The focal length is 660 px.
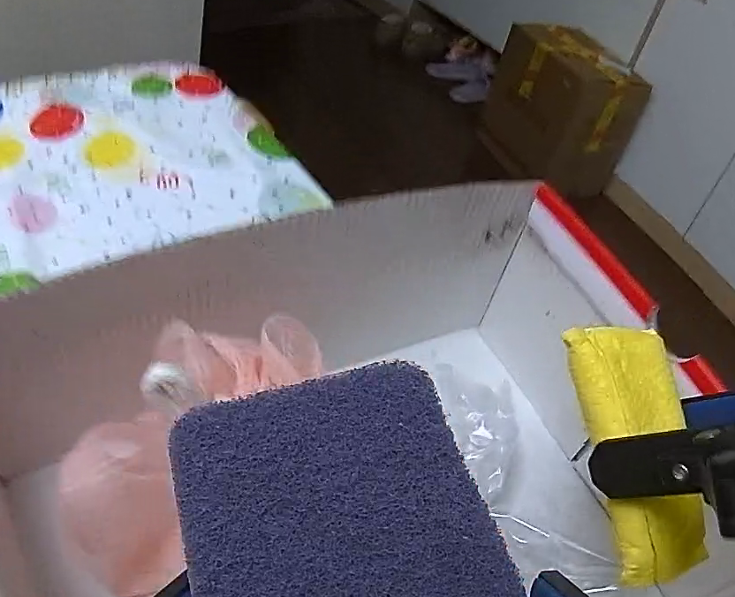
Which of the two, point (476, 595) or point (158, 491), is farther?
point (158, 491)

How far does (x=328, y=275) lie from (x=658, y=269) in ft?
5.726

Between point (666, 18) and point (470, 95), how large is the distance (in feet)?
2.585

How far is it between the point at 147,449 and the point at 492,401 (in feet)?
0.675

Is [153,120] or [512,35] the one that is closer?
[153,120]

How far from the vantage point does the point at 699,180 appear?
5.622 ft

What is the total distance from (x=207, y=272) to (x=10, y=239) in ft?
0.664

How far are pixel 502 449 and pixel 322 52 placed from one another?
2265mm

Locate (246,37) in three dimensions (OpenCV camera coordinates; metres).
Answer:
(-0.444, -0.998, 2.336)

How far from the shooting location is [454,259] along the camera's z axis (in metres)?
0.333

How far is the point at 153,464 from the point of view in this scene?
20.4 centimetres

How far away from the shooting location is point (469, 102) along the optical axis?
2255mm

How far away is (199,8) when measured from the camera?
4.118 ft

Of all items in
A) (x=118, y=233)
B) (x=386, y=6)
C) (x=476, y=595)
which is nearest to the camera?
(x=476, y=595)

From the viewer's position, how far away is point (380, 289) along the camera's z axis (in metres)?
0.320

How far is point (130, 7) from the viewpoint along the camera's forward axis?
3.820 feet

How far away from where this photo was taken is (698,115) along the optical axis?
165.3 cm

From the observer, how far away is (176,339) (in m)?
0.227

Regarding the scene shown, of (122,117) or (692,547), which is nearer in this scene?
(692,547)

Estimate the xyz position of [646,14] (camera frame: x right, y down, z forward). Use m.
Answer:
(0.794, -0.865, 1.694)

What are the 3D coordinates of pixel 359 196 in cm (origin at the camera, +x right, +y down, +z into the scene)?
(-2.2, -27.1, 173.9)

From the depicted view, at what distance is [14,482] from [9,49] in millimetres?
1106

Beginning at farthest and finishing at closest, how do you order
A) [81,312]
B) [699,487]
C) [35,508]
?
[35,508]
[81,312]
[699,487]
